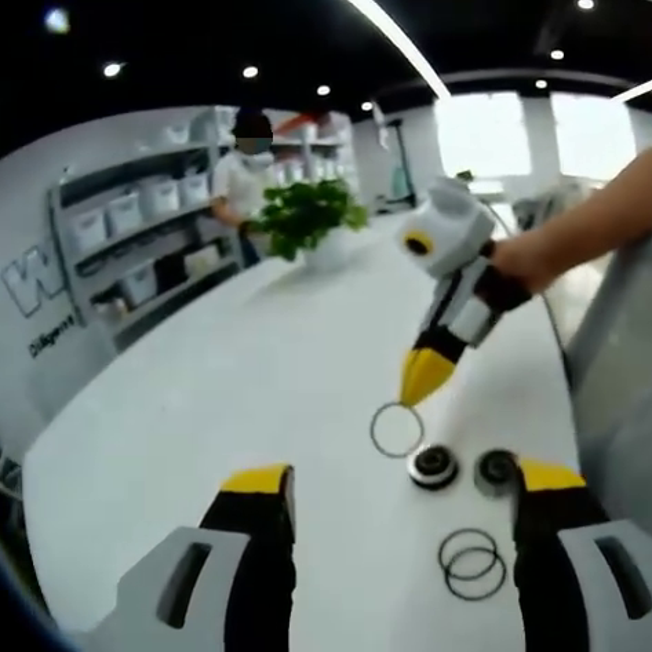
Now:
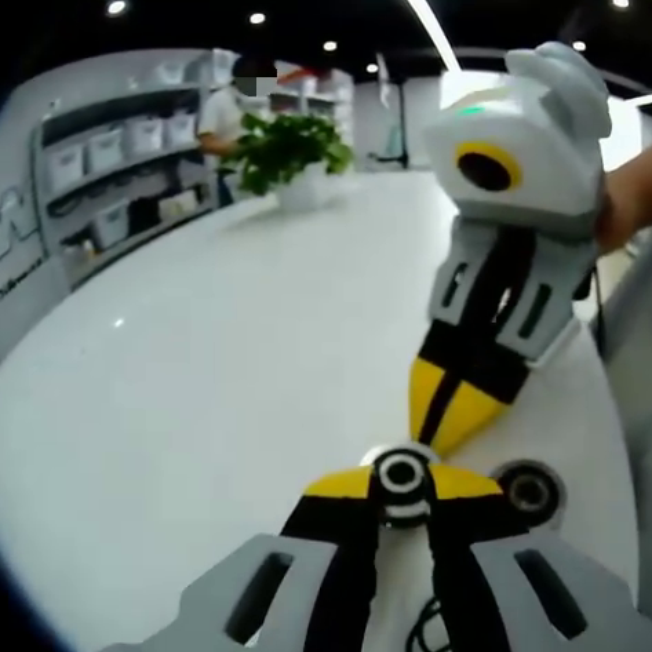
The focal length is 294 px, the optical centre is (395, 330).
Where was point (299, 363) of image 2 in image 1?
[359, 405]
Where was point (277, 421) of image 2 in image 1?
[351, 443]
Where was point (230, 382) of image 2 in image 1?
[313, 422]
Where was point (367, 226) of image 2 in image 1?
[388, 285]
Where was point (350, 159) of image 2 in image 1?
[365, 218]
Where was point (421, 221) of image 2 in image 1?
hidden
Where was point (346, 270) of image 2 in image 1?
[379, 331]
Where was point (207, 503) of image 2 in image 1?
[313, 496]
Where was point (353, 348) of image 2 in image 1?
[393, 392]
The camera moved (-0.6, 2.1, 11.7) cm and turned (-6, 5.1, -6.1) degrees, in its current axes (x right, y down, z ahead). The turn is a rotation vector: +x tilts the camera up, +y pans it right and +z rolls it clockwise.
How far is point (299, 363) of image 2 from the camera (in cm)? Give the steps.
In image 1: (359, 405)
Lens distortion: small
With the camera's turn undone = (359, 405) rotated by (6, -5.1, 6.1) degrees = (327, 368)
Shift in x = 327 − 299 = 28 px
Pixels from centre = 327 − 395 = -68 px
Depth = (focal length × move right − pixels from centre × move ahead) / shift = (294 × (-0.6) − (-68) × 11.7) / 28 = (-176.4 − (-795.6)) / 28 = 619.2 / 28 = 22.1 cm
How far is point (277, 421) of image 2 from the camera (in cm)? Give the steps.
In image 1: (351, 443)
Lens distortion: too large to triangulate
Estimated depth ≈ 16.9 cm
